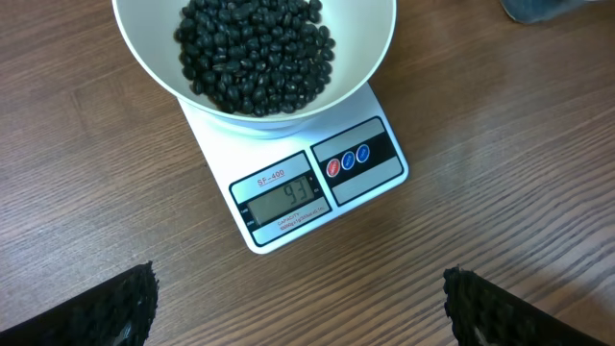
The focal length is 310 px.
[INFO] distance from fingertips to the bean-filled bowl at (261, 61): 0.19 m
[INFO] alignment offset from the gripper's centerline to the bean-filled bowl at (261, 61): left by 0.03 m; up by 0.05 m
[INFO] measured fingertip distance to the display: 0.16 m
